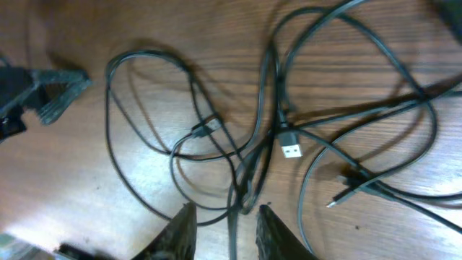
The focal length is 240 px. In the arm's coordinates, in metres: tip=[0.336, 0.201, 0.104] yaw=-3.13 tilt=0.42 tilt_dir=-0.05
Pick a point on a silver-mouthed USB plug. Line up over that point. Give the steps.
Silver-mouthed USB plug: at (290, 150)
Spot straight below the gripper: (286, 123)
Error right in the image ≈ 0.007 m
Error up in the image ≈ -0.022 m
Image right, in the arm's axes = (cos(yaw), sin(yaw)) = (cos(-3.13), sin(-3.13)) = (-1.000, -0.012)
Image up, in the arm's axes = (-sin(yaw), cos(yaw)) = (0.012, -1.000)
Move = error right × image right + error up × image up = 0.007 × (-1.000, -0.012) + (-0.022) × (0.012, -1.000) = (-0.007, 0.022) m
Target = tip + move = (0.336, 0.201) + (-0.007, 0.022) = (0.329, 0.223) m
Distance to move = √((-0.007)² + 0.022²) = 0.023 m
Already lined up (within 0.02 m)? 0.023 ≥ 0.02, so no
